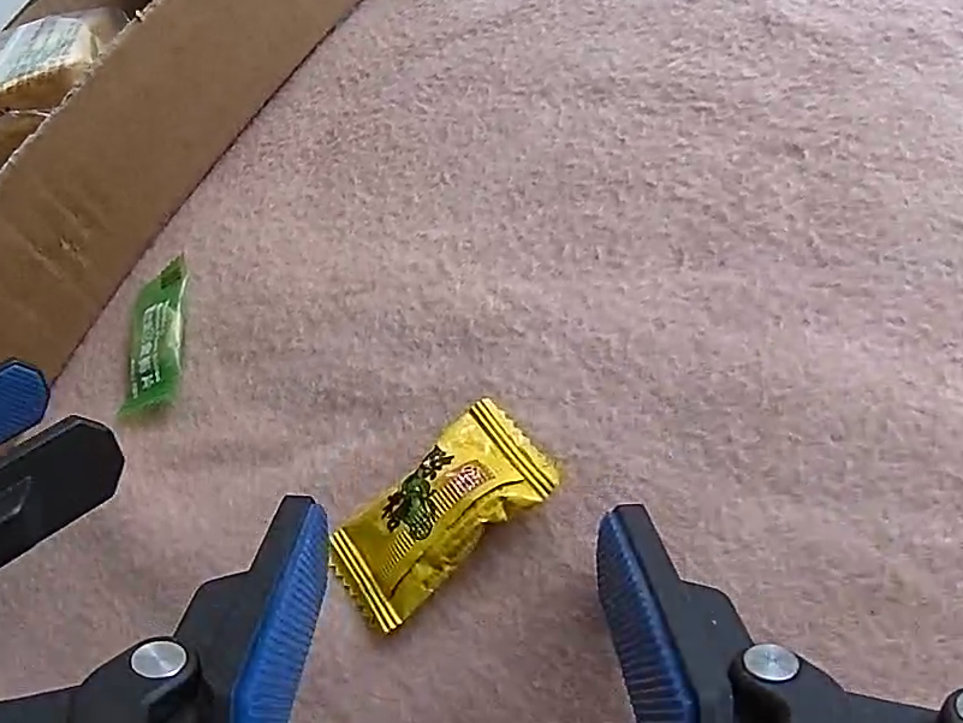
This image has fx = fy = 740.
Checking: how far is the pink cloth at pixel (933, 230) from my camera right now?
It's roughly 135 mm from the lens.

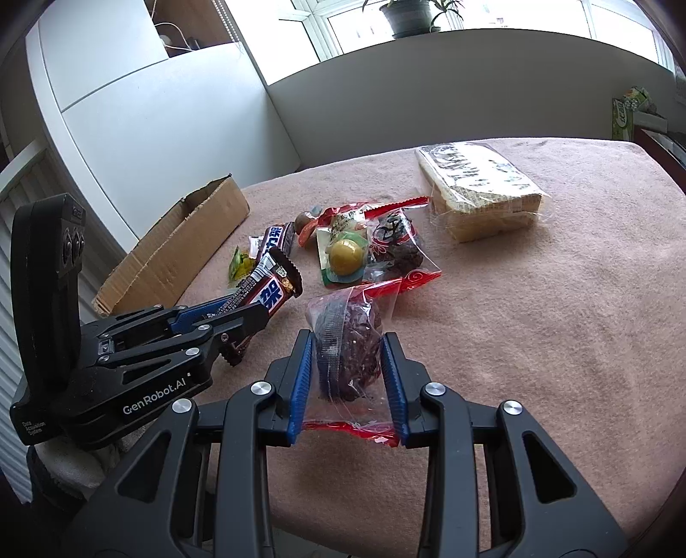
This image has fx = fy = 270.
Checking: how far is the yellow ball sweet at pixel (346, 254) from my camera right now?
It's roughly 188 mm from the lens.

